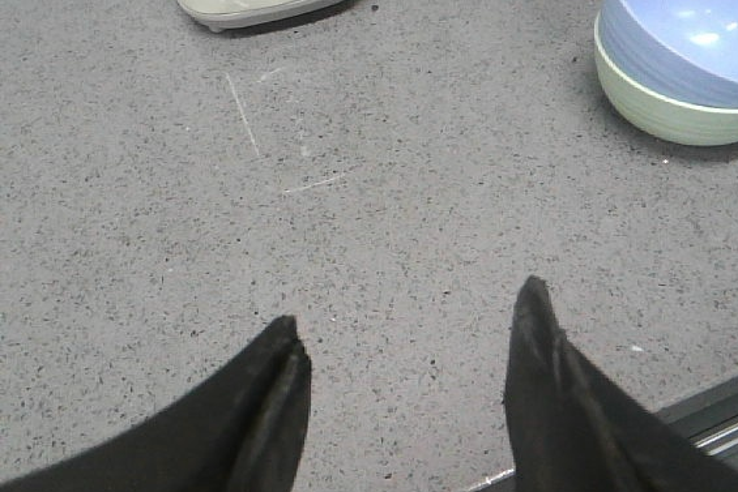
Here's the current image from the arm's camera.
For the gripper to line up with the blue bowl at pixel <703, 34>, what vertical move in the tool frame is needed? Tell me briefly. 3.9 centimetres up.
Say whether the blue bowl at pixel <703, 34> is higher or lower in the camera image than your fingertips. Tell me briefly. In the camera image, the blue bowl at pixel <703, 34> appears higher than the fingertips.
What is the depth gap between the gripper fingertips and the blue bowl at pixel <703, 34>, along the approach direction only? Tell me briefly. 34.0 centimetres along the approach axis.
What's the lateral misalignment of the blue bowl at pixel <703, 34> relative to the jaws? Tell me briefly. 19.1 centimetres to the right.
